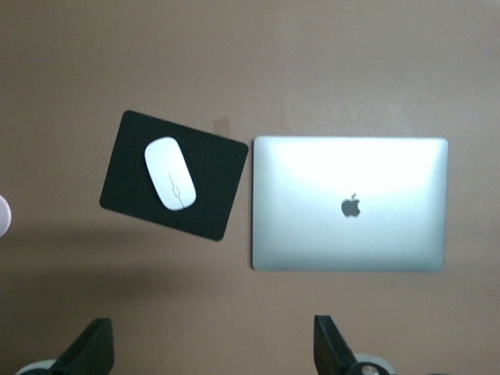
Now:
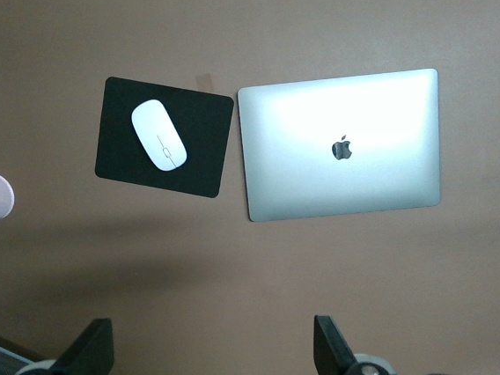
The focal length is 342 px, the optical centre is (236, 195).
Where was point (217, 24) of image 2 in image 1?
[241, 72]
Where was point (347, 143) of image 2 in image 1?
[356, 201]
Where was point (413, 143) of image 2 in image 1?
[420, 208]
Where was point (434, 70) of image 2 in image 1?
[445, 140]
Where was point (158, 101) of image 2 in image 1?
[173, 140]
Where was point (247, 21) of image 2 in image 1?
[270, 73]
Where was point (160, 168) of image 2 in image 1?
[167, 206]
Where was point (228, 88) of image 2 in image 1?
[244, 135]
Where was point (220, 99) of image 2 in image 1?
[235, 144]
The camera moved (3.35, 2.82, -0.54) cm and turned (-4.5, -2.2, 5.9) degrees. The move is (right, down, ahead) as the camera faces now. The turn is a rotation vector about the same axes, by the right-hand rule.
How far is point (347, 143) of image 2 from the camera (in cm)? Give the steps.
In image 1: (356, 201)
Lens distortion: small
Corrected for the turn = (356, 201) rotated by (4.5, 2.2, -5.9) degrees = (370, 161)
Parallax in x = 370 - 347 = 23 px
Pixels from centre = 370 - 236 = 134 px
Depth = (focal length * move right - pixels from centre * move ahead) / parallax = (342 * 3.35 - 134 * (-0.54)) / 23 = (1145.7 - (-72.36)) / 23 = 1218.06 / 23 = 53.0 cm
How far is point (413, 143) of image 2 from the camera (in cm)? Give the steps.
In image 1: (420, 208)
Lens distortion: small
Corrected for the turn = (420, 208) rotated by (4.5, 2.2, -5.9) degrees = (437, 161)
Parallax in x = 437 - 413 = 24 px
Pixels from centre = 437 - 236 = 201 px
Depth = (focal length * move right - pixels from centre * move ahead) / parallax = (342 * 3.35 - 201 * (-0.54)) / 24 = (1145.7 - (-108.54)) / 24 = 1254.24 / 24 = 52.3 cm
